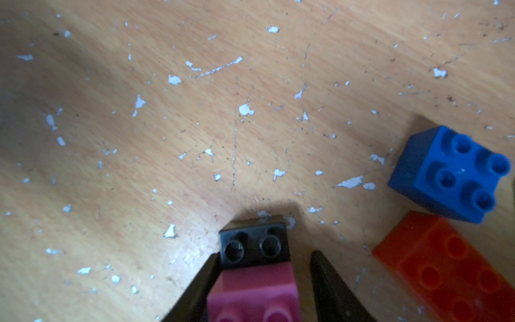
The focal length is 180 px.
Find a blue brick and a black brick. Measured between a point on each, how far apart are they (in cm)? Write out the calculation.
Blue brick: at (451, 172), depth ≈ 7.7 cm
Black brick: at (254, 244), depth ≈ 8.1 cm
Difference across the image ≈ 9.0 cm
Depth difference = 8.1 - 7.7 = 0.4 cm
Straight-line distance = sqrt(difference across the image^2 + depth difference^2) = sqrt(9.0^2 + 0.4^2) = 9.0 cm
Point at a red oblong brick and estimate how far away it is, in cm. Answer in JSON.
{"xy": [451, 264], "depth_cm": 7.7}
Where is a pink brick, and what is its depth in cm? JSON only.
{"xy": [254, 290], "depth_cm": 6.3}
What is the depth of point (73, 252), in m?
0.104
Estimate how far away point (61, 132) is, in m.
0.113
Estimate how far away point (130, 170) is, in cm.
10.8
